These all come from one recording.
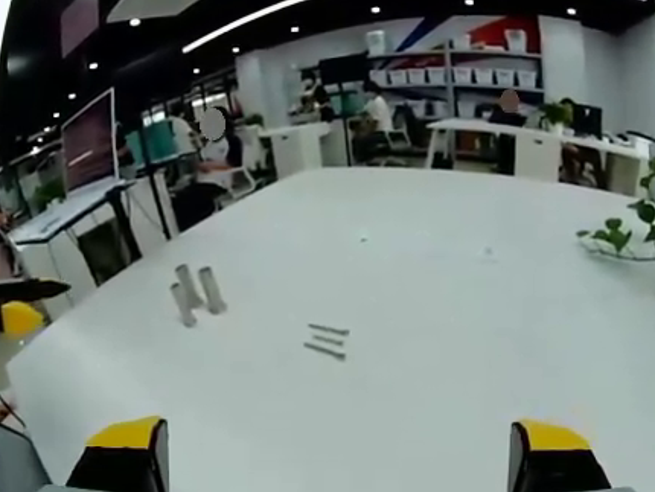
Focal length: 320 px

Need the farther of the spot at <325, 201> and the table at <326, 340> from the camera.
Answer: the spot at <325, 201>
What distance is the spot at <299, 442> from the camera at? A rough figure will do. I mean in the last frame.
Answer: about 0.2 m
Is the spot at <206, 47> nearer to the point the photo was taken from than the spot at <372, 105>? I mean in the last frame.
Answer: no
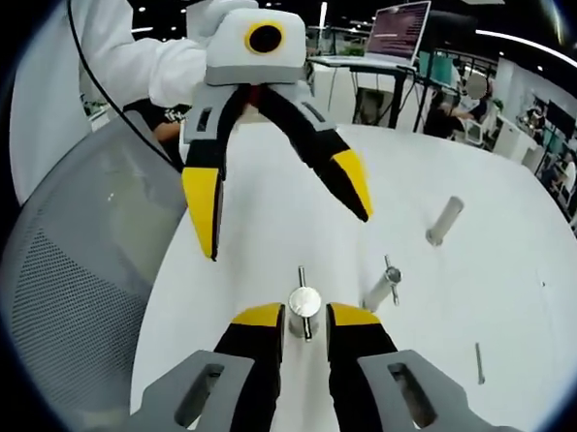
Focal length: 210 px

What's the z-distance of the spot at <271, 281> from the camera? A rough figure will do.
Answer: about 0.2 m
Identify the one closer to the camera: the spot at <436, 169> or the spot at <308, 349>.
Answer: the spot at <308, 349>
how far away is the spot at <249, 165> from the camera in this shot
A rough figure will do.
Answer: about 0.3 m
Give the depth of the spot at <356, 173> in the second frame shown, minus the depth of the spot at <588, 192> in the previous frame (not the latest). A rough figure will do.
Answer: -0.6 m
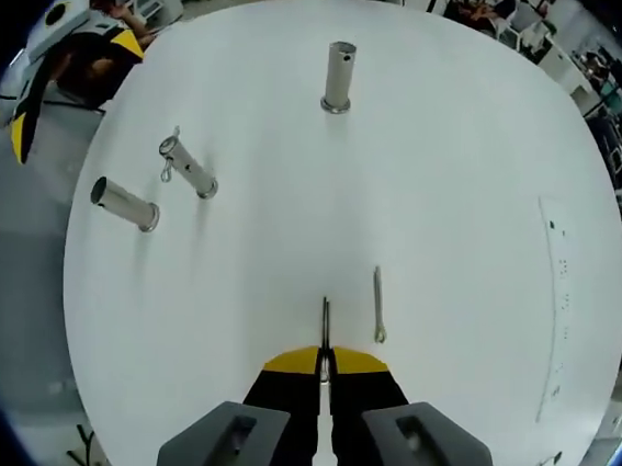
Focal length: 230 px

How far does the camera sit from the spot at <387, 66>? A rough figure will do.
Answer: about 0.2 m
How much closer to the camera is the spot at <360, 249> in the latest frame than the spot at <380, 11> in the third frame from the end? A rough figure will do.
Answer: 4.3 m
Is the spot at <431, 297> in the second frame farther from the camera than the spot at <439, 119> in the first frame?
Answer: no
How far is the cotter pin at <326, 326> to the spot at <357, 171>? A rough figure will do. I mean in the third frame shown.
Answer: about 0.1 m
